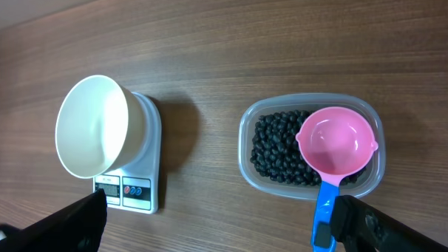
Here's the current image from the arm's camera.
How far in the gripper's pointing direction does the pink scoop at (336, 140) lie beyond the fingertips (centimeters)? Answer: In the gripper's forward direction, the gap from the tips to the pink scoop at (336, 140) measures 16.1 cm.
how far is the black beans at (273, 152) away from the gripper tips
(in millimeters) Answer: The black beans at (273, 152) lies roughly 218 mm from the fingertips.
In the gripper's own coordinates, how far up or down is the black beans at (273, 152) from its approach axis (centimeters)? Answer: The up/down move of the end effector in its own frame that lines it up with the black beans at (273, 152) is 9.4 cm down.
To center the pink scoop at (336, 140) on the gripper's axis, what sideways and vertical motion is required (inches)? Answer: To center the pink scoop at (336, 140) on the tool axis, the gripper moves 4.9 in right and 2.4 in down.
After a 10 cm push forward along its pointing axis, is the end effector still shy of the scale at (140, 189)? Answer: yes
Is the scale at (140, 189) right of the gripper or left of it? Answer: To reach the scale at (140, 189), the hand has to go left.
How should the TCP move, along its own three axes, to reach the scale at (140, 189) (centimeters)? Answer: The hand-frame displacement from the fingertips to the scale at (140, 189) is 14.8 cm left, 22.0 cm down and 26.1 cm forward.
